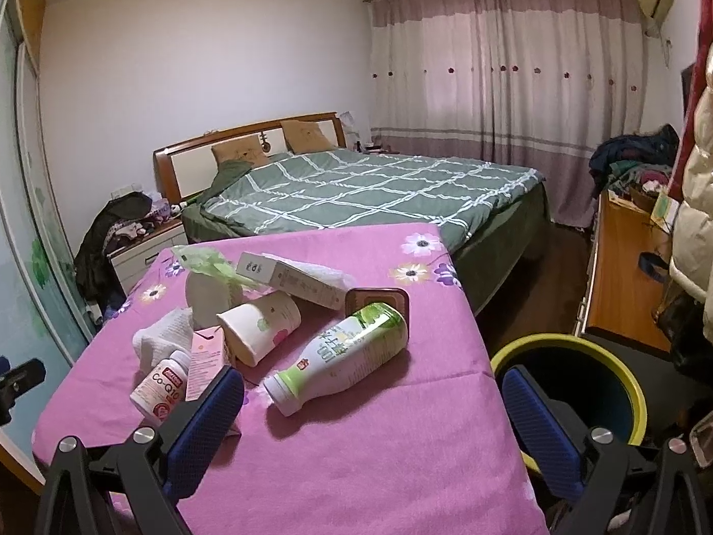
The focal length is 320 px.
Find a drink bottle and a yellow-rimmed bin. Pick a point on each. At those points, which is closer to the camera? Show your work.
Drink bottle: pixel (345, 356), depth: about 28.3 cm
Yellow-rimmed bin: pixel (575, 387), depth: about 39.3 cm
Compare the depths: 28.3 < 39.3
Closer: drink bottle
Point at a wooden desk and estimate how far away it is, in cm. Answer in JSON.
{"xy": [626, 264], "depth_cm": 79.7}
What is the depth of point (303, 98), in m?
2.680
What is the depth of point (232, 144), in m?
2.199
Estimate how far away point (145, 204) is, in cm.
169.6
